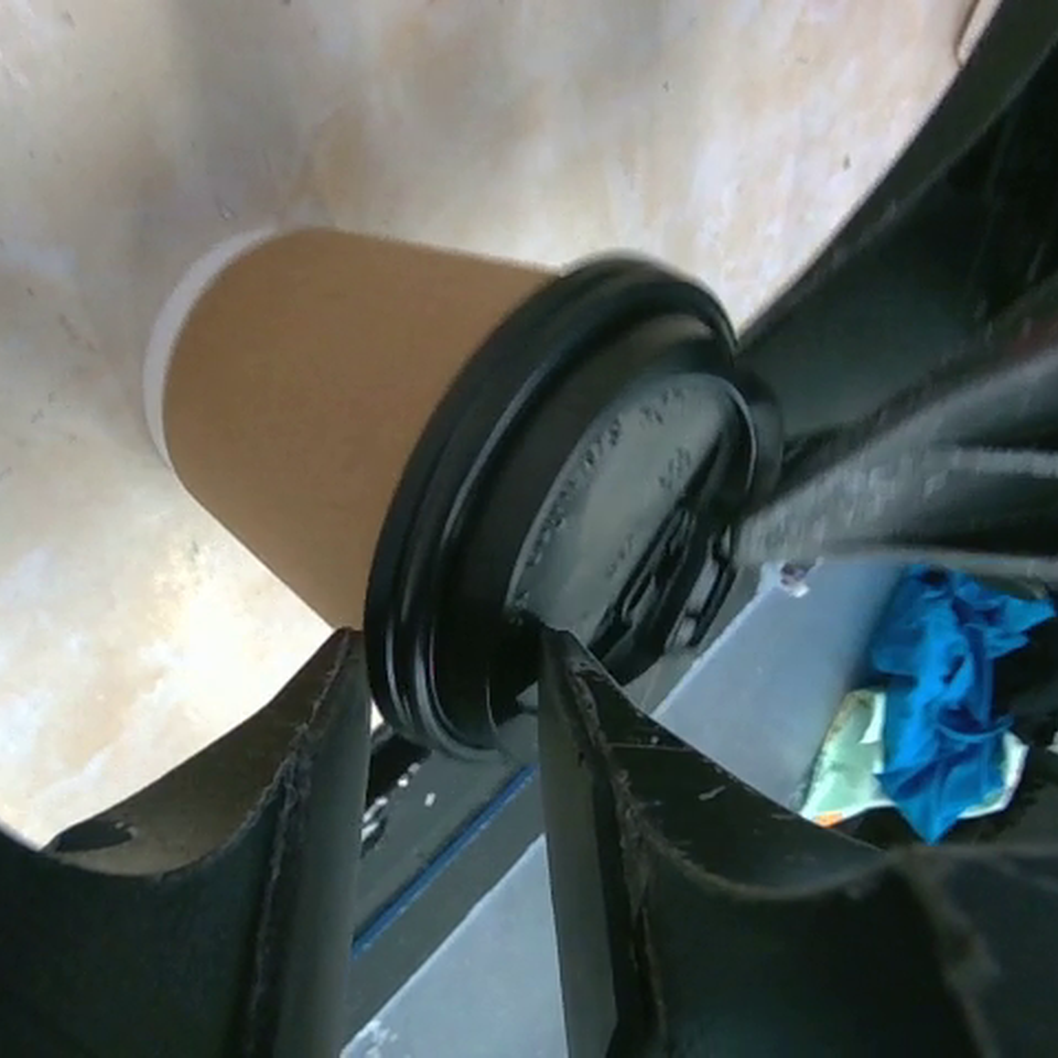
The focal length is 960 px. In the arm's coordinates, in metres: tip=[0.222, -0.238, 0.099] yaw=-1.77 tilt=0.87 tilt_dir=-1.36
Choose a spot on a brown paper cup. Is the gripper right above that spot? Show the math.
Brown paper cup: at (322, 325)
Where the gripper would land: (196, 501)
Gap right in the image ≈ 0.011 m
Gap up in the image ≈ 0.041 m
Image right, in the arm's axes = (cos(yaw), sin(yaw)) = (cos(-1.77), sin(-1.77)) = (-0.198, -0.980)
Image up, in the arm's axes = (-sin(yaw), cos(yaw)) = (0.980, -0.198)
Move = gap right × image right + gap up × image up = 0.011 × (-0.198, -0.980) + 0.041 × (0.980, -0.198) = (0.038, -0.019) m
Target = tip + move = (0.222, -0.238) + (0.038, -0.019) = (0.260, -0.257) m
Length of the move = √(0.038² + (-0.019)²) = 0.042 m
Lined up (within 0.02 m)? 0.042 ≥ 0.02, so no
